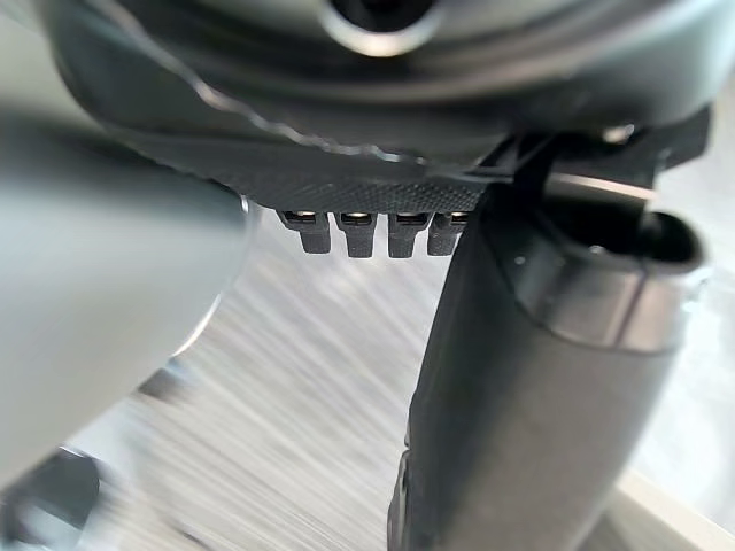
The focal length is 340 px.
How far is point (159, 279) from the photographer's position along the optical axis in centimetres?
14.2

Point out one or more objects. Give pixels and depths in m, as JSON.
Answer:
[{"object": "metal collar", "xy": [620, 313], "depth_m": 0.042}]

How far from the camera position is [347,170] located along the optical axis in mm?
62

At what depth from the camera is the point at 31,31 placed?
102 mm

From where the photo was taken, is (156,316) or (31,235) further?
(156,316)

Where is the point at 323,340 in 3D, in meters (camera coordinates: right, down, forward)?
(-0.110, 0.088, 0.630)

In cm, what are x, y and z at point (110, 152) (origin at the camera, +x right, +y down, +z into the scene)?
(-8.8, -4.5, 11.1)

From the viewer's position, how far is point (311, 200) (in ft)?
0.27

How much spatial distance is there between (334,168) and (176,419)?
659 millimetres

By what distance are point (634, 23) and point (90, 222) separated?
133mm

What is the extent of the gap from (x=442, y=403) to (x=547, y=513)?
24mm

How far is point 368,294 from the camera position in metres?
0.64

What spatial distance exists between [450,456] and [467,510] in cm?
1.0

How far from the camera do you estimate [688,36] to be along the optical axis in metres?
0.04

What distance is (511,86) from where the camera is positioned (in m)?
0.04

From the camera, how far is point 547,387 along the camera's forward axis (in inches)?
1.93

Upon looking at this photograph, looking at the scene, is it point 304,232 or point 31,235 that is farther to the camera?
point 304,232

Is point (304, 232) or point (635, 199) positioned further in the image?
point (304, 232)
